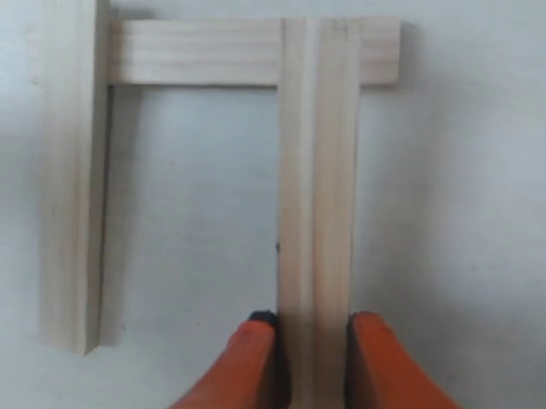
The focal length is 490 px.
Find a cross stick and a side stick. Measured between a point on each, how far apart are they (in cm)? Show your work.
Cross stick: at (199, 52), depth ≈ 13.9 cm
Side stick: at (73, 169), depth ≈ 14.7 cm
Offset in the image plane ≈ 5.1 cm
Depth offset = 14.7 − 13.9 = 0.8 cm
Straight-line distance = √(offset in the image plane² + depth offset²) = √(5.1² + 0.8²) = 5.2 cm
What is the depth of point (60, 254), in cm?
15.4
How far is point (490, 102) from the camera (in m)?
0.134
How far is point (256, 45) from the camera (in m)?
0.136
